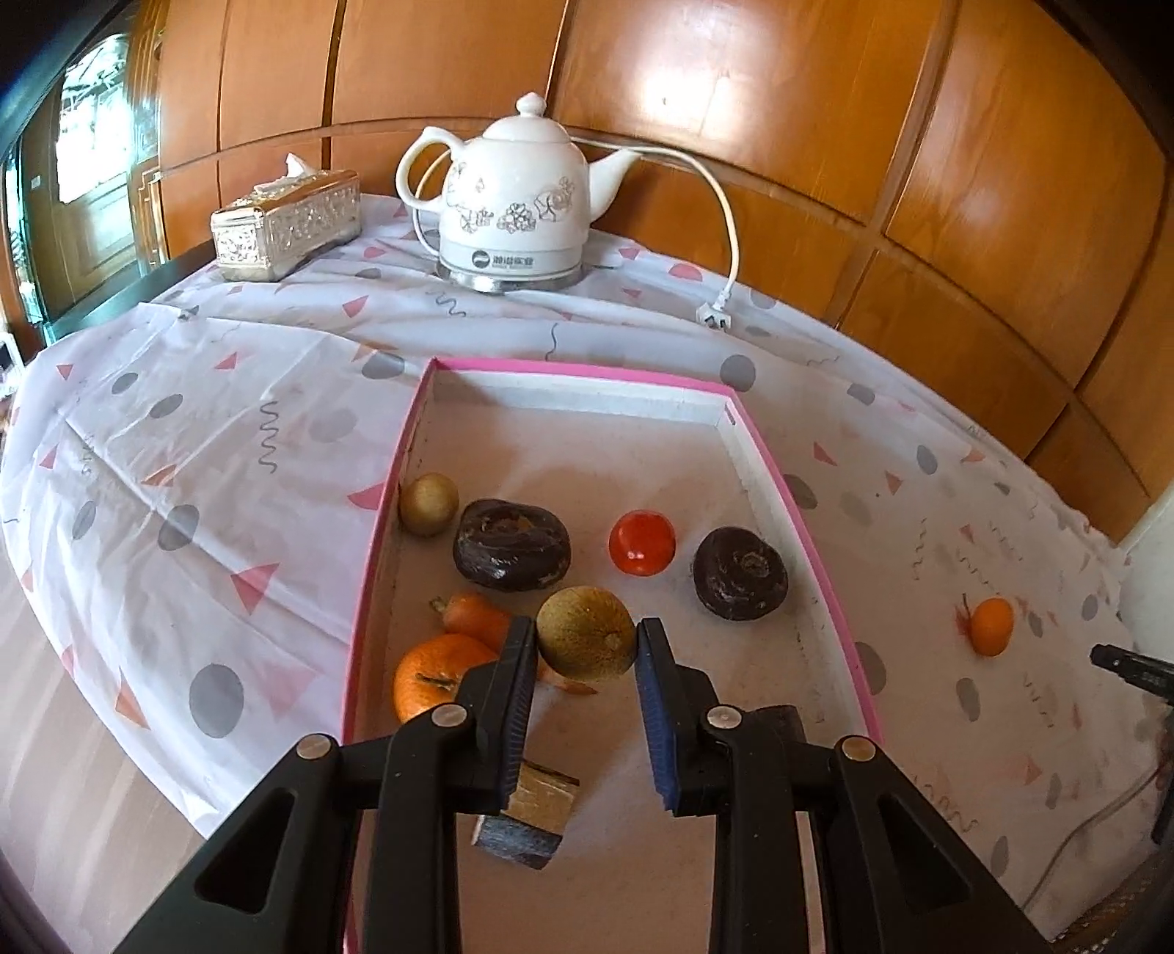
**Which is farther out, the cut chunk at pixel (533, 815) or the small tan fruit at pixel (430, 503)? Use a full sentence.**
Between the cut chunk at pixel (533, 815) and the small tan fruit at pixel (430, 503), the more distant from the lens is the small tan fruit.

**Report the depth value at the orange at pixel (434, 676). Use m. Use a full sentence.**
Looking through the camera, the orange at pixel (434, 676) is about 0.120 m away.

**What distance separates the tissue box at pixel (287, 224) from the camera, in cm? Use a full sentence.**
The distance from the camera to the tissue box at pixel (287, 224) is 33.3 cm.

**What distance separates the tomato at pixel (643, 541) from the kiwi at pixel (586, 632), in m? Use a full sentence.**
The kiwi at pixel (586, 632) lies at a distance from the tomato at pixel (643, 541) of about 0.084 m.

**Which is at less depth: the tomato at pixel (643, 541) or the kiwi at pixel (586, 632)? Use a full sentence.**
Of the tomato at pixel (643, 541) and the kiwi at pixel (586, 632), the camera is closer to the kiwi.

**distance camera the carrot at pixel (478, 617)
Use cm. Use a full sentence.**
The carrot at pixel (478, 617) is at a depth of 15.1 cm.

